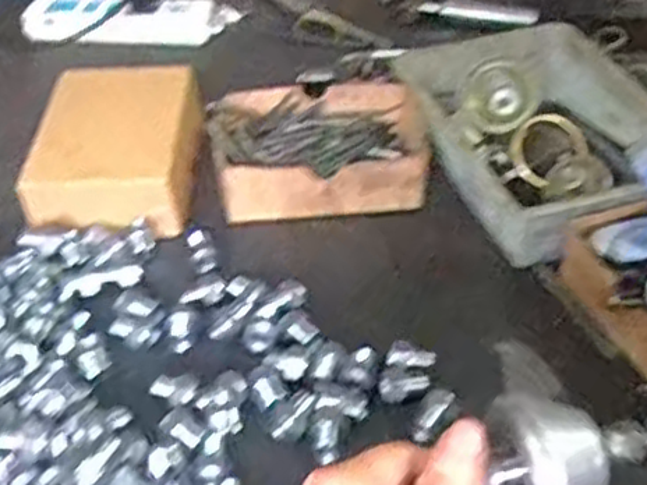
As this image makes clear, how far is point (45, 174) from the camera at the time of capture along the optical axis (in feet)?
2.25

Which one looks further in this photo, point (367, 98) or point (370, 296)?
point (367, 98)

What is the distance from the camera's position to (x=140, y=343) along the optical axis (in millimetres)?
604

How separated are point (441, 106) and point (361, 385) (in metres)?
0.31

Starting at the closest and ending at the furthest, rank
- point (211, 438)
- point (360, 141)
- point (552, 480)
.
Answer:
1. point (552, 480)
2. point (211, 438)
3. point (360, 141)

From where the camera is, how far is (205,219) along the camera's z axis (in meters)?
0.72

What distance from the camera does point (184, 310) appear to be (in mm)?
627

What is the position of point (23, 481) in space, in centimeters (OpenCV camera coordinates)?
(-17.6, 14.0, 51.6)

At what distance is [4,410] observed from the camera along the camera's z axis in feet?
1.76

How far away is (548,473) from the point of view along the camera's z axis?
316 mm

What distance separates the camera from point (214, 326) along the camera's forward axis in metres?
0.61

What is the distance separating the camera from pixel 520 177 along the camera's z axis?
2.254ft

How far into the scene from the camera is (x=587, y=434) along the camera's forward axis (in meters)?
0.33

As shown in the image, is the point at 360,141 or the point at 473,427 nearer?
the point at 473,427

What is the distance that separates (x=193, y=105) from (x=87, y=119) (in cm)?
8.8

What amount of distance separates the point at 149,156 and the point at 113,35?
0.34m

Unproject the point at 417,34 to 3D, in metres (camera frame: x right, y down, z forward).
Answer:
(0.108, -0.239, 1.008)

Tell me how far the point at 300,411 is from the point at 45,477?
0.15 metres

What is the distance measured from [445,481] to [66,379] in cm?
33.6

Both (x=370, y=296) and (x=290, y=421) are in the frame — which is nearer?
(x=290, y=421)

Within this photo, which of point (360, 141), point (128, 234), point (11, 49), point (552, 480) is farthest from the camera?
point (11, 49)

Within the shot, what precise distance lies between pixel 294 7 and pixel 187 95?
35.0cm

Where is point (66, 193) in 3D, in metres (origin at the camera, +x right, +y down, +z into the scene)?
(-0.200, -0.038, 0.684)
